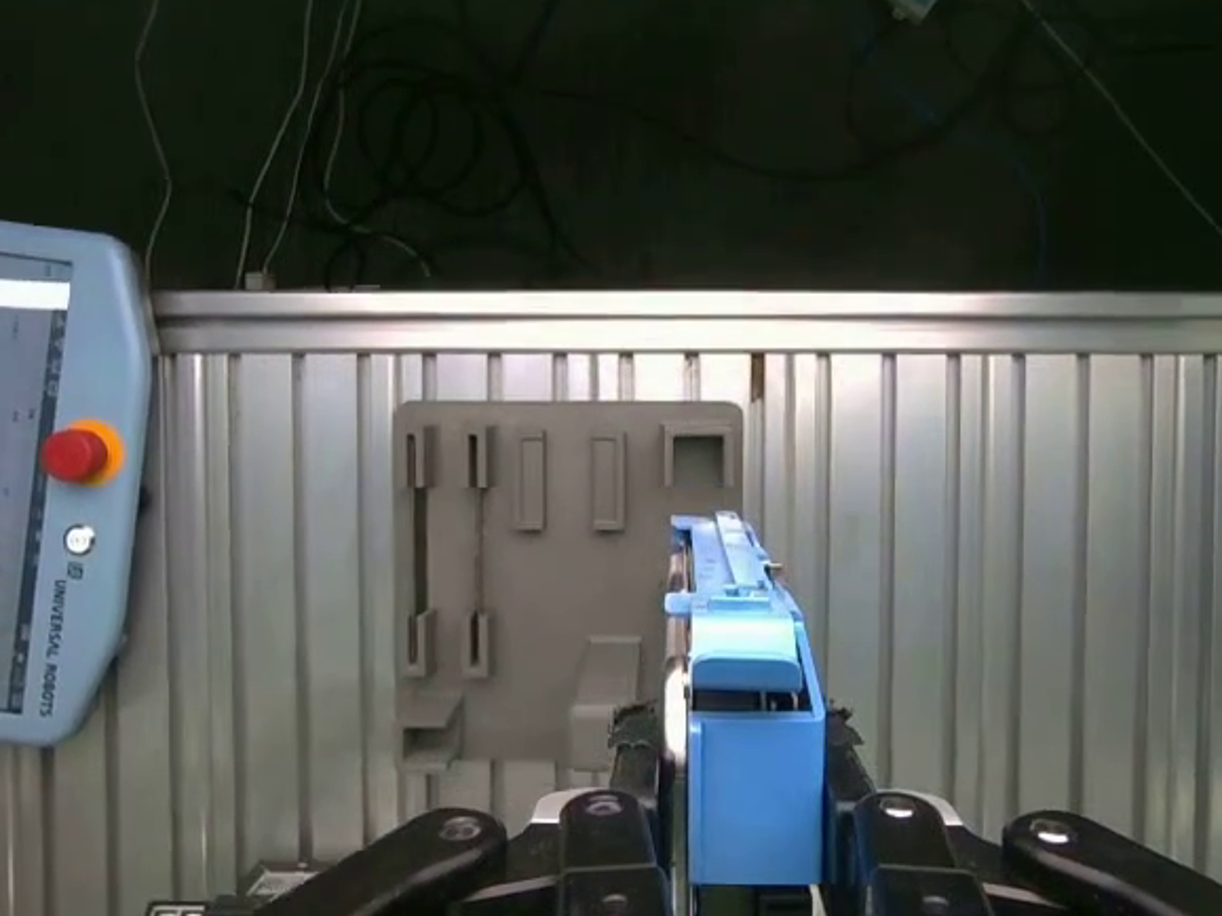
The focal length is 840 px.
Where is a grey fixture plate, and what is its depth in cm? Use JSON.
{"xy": [530, 604], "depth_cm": 50.1}
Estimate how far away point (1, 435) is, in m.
0.468
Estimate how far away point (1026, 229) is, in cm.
133.8
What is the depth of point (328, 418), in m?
0.505
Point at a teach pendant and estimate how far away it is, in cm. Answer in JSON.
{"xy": [64, 518], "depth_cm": 46.8}
